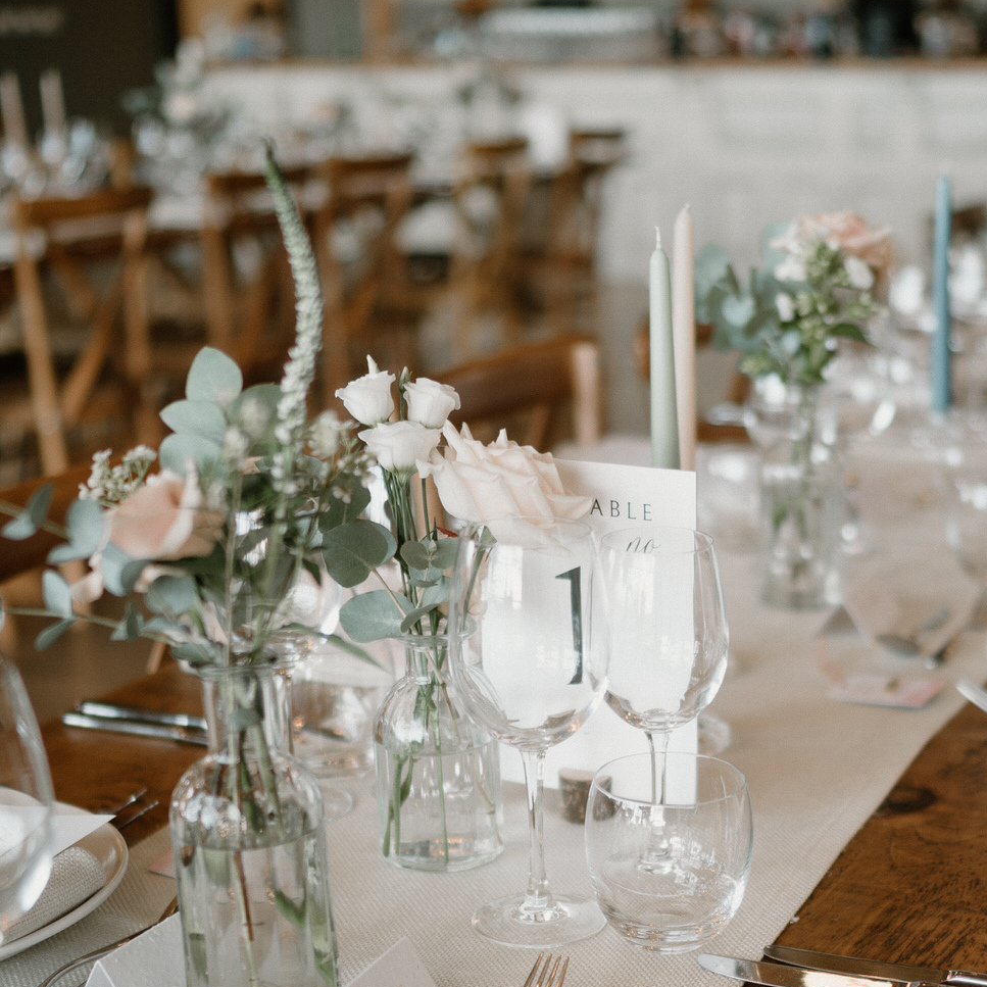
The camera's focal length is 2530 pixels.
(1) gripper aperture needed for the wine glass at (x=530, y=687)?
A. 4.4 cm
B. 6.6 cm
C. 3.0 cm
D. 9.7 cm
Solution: B.
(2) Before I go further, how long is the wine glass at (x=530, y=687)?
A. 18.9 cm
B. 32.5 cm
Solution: A.
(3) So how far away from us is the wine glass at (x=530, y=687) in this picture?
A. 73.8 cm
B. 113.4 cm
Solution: B.
